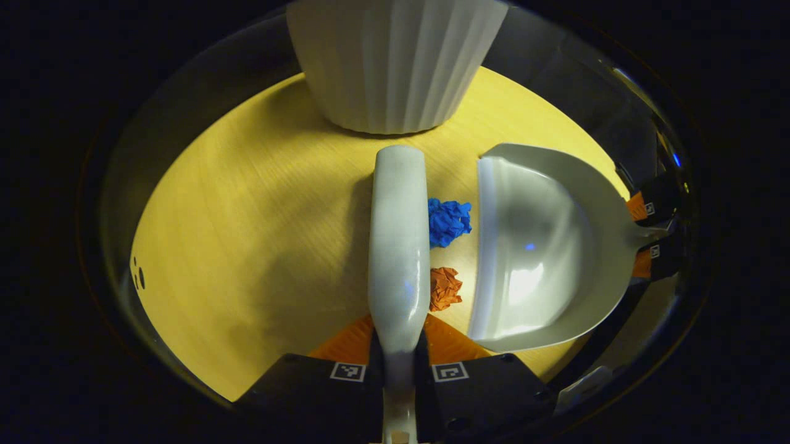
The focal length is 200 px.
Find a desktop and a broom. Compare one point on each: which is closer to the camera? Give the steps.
Desktop: pixel (259, 234), depth: about 14.7 cm
Broom: pixel (398, 240), depth: about 10.5 cm
Comparison: 10.5 < 14.7
Closer: broom
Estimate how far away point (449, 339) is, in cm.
9.4
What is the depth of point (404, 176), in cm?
11.8
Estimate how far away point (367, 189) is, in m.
0.162
